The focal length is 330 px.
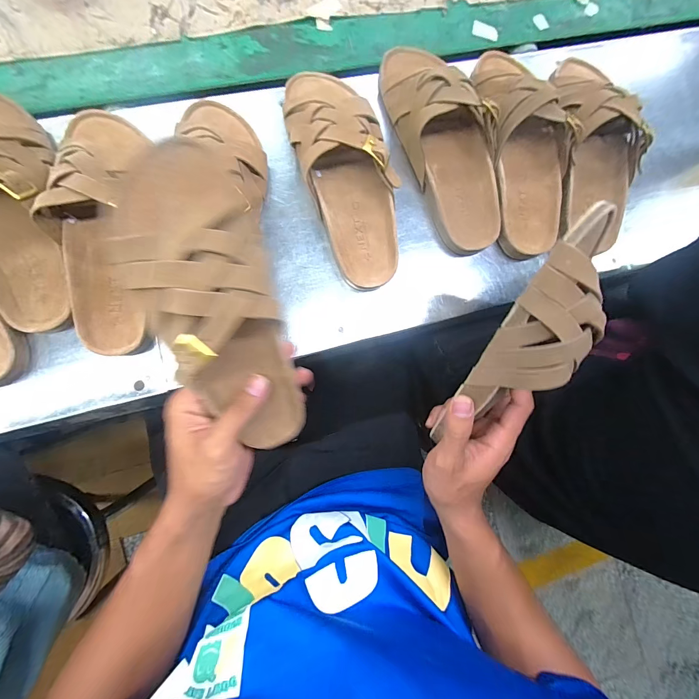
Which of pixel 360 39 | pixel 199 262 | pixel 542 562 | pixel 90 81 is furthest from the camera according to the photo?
pixel 542 562

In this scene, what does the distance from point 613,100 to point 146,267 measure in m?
0.490

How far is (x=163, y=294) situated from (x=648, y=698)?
1.995m

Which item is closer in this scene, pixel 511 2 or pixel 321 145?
pixel 321 145

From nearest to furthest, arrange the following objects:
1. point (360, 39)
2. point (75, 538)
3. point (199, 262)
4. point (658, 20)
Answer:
point (199, 262)
point (360, 39)
point (658, 20)
point (75, 538)

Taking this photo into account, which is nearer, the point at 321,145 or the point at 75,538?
the point at 321,145

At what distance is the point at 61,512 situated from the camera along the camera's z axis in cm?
54.6

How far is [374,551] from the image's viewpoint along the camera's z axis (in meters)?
0.310

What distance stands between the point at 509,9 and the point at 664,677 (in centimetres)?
203.3

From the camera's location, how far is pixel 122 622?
0.274 m

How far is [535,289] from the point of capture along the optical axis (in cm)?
23.5

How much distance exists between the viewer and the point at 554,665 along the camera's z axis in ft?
1.011

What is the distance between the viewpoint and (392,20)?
394 millimetres

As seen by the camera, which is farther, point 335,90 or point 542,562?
point 542,562

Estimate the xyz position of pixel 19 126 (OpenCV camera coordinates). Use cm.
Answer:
(-31.4, -21.3, 31.3)

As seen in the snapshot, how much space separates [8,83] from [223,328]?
389mm

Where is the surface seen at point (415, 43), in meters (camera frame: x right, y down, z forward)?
(0.079, -0.368, 0.395)

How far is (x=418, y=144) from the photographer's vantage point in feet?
1.116

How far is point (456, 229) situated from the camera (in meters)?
0.368

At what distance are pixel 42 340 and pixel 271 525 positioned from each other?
0.303 m

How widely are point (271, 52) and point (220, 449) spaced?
0.430 meters

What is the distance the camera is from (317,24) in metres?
0.379

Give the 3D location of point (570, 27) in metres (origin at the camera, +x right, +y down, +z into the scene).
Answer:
(0.287, -0.417, 0.425)
